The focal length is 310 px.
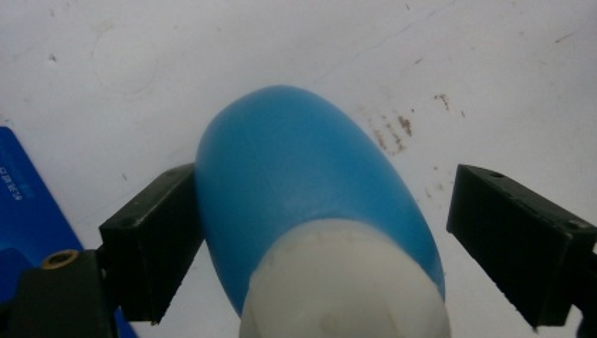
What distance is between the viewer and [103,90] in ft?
0.748

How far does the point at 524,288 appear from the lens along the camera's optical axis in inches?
2.89

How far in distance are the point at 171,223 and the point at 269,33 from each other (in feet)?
0.606

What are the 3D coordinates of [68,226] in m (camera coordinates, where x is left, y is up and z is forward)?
(0.178, -0.044, 0.234)

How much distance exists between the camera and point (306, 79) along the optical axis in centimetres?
22.6

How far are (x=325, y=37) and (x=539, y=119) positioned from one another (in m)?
0.171

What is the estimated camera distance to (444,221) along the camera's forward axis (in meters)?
0.234

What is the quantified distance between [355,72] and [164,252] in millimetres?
191

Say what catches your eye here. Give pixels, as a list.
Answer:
- white cap [345, 280]
- blue bottle [303, 175]

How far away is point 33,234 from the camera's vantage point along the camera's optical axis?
8.06 inches

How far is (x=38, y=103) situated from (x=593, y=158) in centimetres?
42.1

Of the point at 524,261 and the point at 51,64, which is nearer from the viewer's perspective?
the point at 524,261

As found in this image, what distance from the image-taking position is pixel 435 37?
22.2 cm

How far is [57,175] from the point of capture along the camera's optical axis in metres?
0.234

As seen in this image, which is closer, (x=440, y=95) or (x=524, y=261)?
(x=524, y=261)

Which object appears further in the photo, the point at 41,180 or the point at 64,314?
the point at 41,180

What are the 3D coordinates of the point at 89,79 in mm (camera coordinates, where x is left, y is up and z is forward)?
(157, 67, 227)

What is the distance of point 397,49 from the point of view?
22.3 centimetres
